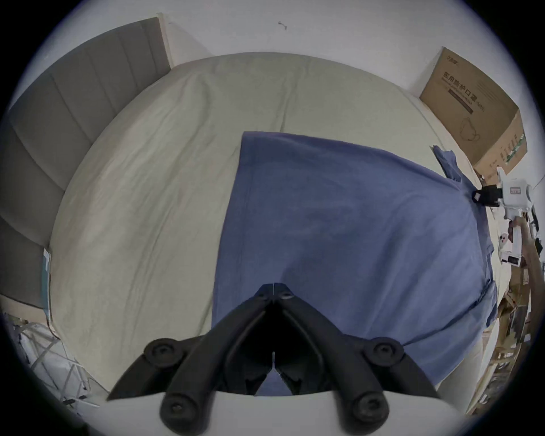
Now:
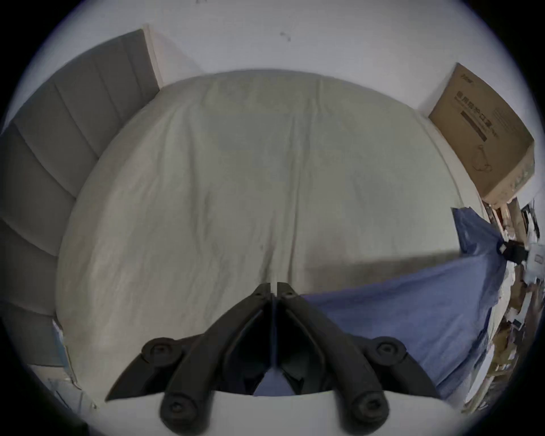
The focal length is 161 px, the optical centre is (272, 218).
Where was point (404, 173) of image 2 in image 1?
[383, 112]
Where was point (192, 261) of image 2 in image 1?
[202, 143]
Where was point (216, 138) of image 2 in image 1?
[225, 86]
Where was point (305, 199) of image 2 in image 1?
[296, 110]
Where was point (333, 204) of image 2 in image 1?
[318, 114]
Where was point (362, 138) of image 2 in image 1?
[345, 89]
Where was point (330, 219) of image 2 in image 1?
[316, 121]
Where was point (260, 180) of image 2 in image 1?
[260, 101]
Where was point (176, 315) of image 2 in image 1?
[177, 183]
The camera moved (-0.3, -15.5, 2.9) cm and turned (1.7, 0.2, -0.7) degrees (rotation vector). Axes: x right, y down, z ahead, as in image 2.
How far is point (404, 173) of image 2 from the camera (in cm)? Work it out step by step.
Same point in image 1: (383, 112)
Lens distortion: too large to triangulate
Estimated depth ≈ 26.0 cm
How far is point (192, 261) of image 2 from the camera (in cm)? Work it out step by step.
Same point in image 1: (202, 143)
Lens distortion: too large to triangulate
Estimated depth ≈ 17.6 cm
